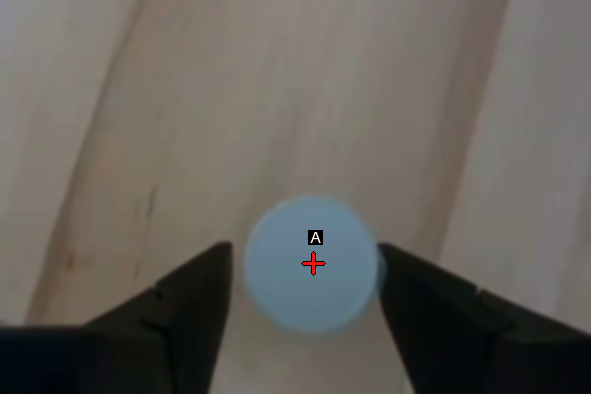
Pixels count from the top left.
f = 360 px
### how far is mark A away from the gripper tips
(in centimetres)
3.6 cm

